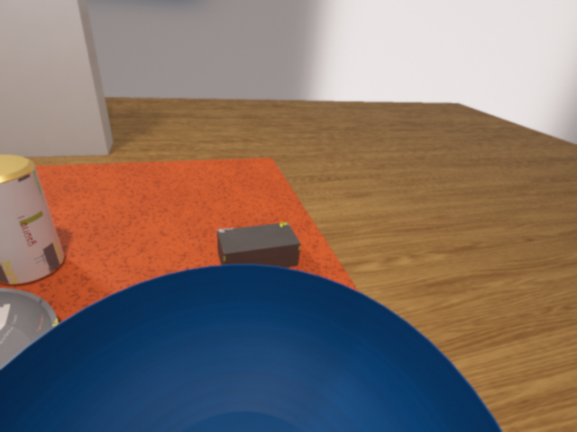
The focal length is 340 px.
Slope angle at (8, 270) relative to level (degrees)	90
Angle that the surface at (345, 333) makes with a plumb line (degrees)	14
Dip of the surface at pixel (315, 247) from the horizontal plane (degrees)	0
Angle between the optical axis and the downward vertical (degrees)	59
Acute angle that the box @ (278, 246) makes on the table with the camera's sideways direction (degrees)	19
